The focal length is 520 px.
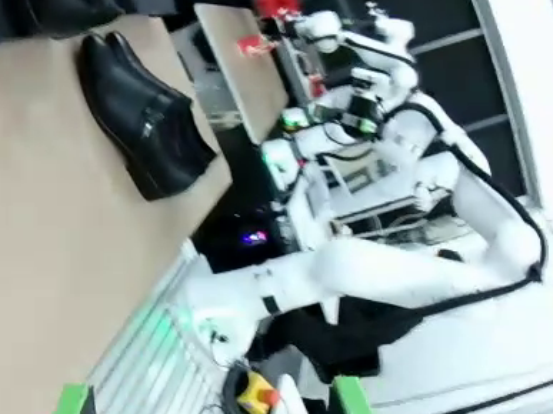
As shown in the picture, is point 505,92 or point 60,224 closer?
point 60,224

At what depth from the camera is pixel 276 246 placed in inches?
119.28

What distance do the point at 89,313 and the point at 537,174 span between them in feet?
15.429

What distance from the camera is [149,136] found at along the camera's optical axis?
0.701 meters

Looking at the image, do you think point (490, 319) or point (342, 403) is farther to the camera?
point (490, 319)

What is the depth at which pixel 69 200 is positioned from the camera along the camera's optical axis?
0.574 meters

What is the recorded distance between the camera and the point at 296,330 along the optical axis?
8.258 ft

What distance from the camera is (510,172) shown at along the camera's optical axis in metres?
4.709

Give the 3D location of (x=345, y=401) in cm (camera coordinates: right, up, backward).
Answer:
(1.9, -5.1, -13.1)

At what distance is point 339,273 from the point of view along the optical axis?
37.29 inches

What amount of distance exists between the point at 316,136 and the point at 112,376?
5.327 ft

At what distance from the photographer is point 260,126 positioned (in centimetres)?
217.8

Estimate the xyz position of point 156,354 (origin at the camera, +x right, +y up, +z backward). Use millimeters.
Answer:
(-214, -265, -887)

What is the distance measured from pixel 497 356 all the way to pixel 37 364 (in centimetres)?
331.4

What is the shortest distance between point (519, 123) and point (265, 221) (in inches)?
111.72

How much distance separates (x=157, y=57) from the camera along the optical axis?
99.3cm

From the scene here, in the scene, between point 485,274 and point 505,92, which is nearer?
point 485,274

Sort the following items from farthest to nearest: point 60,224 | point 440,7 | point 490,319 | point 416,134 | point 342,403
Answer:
point 440,7 > point 490,319 > point 416,134 > point 60,224 > point 342,403

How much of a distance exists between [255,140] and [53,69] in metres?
1.446

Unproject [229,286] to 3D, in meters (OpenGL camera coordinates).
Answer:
(-0.095, -0.161, -1.042)

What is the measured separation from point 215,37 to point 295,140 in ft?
1.798

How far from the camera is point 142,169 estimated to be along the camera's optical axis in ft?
2.386

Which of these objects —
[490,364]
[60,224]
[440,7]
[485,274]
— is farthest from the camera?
[440,7]
